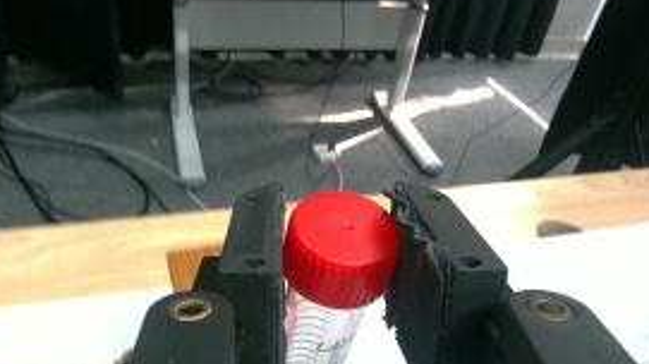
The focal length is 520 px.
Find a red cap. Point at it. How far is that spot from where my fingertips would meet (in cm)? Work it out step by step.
Where the fingertips would meet: at (334, 246), depth: about 11.4 cm
Red cap: at (341, 247), depth: about 8.5 cm
Ahead = object depth - fingertip depth = 8.5 - 11.4 = -2.9 cm
Right of the fingertips: about -0.1 cm
Down from the fingertips: about -0.2 cm
Distance = sqrt(ahead^2 + right^2 + down^2) = sqrt((-2.9)^2 + (-0.1)^2 + (-0.2)^2) = 2.9 cm
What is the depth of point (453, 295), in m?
0.070
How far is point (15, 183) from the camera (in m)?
1.388
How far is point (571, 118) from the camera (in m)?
1.455
